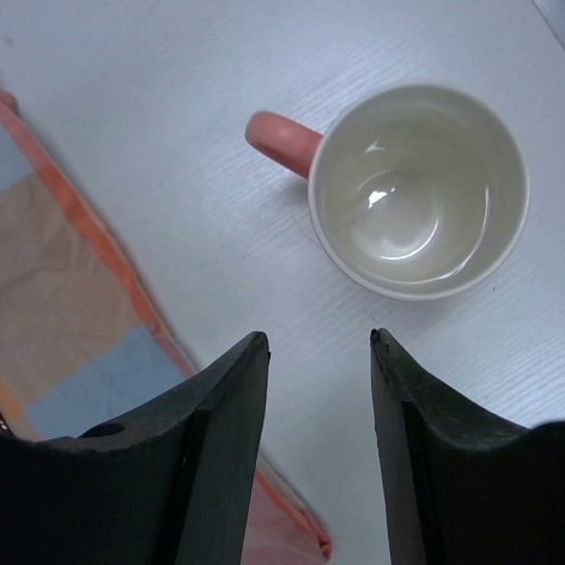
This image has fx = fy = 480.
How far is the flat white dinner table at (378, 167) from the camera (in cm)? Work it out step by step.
True size ~ 27.8 cm
Opposite edges: (169, 320), (554, 41)
Apparent size = sqrt((554 - 169)**2 + (320 - 41)**2) = 475 px
Distance = focal length * true size / apparent size = 480 * 27.8 / 475 = 28.1 cm
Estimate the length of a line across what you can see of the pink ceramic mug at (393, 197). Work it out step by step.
True size ~ 7.7 cm
Opposite edges: (374, 94), (413, 298)
Apparent size = sqrt((413 - 374)**2 + (298 - 94)**2) = 208 px
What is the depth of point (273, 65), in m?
0.274
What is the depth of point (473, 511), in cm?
4.9
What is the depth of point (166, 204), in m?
0.277
